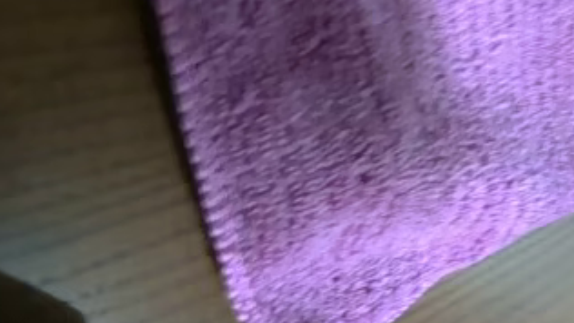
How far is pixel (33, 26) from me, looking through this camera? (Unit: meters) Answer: 0.086 m.
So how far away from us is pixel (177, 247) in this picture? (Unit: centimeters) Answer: 10.8 cm.
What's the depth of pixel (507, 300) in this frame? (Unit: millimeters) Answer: 190 mm.
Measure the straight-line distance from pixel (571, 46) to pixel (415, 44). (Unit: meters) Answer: 0.067 m.
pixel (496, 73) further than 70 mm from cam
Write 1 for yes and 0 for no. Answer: 1
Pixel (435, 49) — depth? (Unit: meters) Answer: 0.132 m.
